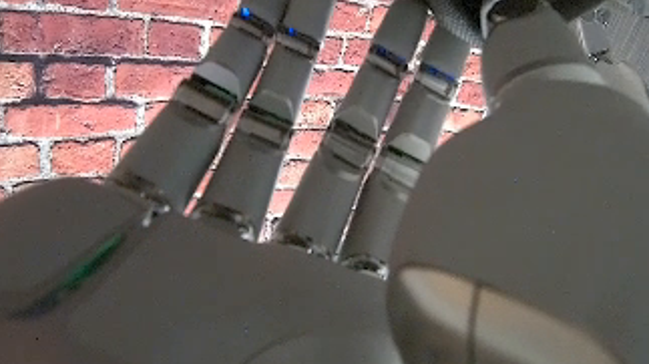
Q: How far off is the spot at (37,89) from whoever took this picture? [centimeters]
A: 70 cm
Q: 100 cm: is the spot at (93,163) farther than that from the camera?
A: nope
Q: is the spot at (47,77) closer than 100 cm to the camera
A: yep
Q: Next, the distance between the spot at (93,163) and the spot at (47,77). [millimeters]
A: 163 mm
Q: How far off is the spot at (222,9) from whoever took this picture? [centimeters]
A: 76 cm
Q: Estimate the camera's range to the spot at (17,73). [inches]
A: 27 in
